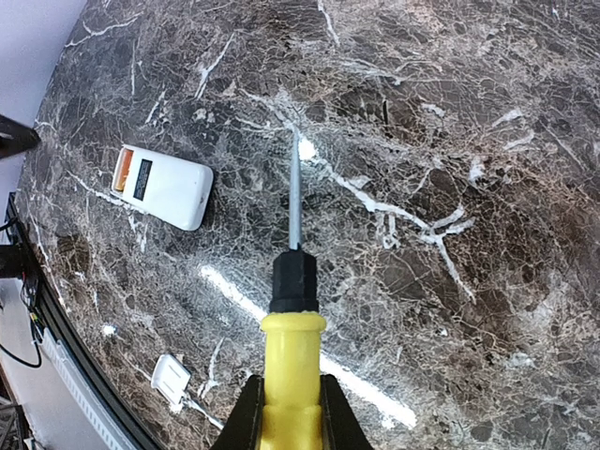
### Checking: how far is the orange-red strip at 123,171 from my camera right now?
~0.294m

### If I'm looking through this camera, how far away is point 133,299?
~0.299m

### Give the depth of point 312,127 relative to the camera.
~0.218m

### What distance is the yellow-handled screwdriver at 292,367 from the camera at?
~0.078m

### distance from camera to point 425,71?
~0.183m

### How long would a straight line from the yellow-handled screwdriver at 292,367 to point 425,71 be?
~0.195m

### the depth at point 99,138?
~0.345m

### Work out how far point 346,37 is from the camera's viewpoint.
~0.208m

